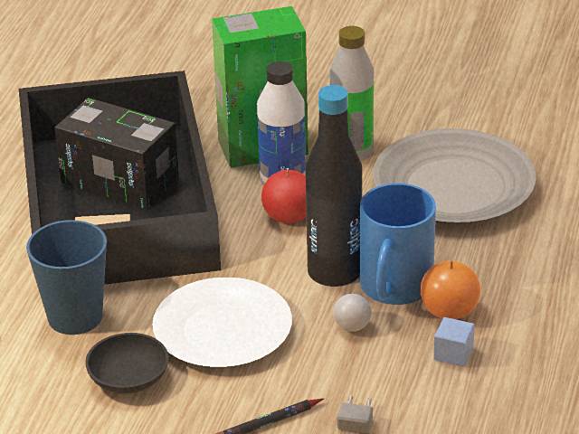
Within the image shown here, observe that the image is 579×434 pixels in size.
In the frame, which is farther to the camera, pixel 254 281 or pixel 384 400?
pixel 254 281

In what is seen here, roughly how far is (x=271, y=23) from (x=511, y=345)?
48.1 centimetres

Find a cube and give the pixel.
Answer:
(453, 342)

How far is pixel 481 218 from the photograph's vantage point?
6.744 feet

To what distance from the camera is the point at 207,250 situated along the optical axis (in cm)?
200.5

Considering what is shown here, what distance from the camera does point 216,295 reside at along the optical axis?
1975 millimetres

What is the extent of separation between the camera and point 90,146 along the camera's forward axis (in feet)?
6.889

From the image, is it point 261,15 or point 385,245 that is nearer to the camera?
point 385,245

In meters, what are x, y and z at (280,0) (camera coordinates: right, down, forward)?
(-0.013, -0.295, 2.497)

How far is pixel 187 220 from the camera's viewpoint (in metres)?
1.976

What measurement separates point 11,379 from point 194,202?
1.133 feet

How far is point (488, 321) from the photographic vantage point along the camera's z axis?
76.54 inches

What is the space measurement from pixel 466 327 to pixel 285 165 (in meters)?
0.345

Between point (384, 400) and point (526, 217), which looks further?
point (526, 217)

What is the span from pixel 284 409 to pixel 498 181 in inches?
18.24

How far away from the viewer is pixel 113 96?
2210 millimetres

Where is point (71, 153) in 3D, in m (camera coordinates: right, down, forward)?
(-0.251, -0.074, 2.121)

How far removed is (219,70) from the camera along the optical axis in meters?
2.134

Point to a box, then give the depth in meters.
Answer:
(117, 153), 2.084 meters
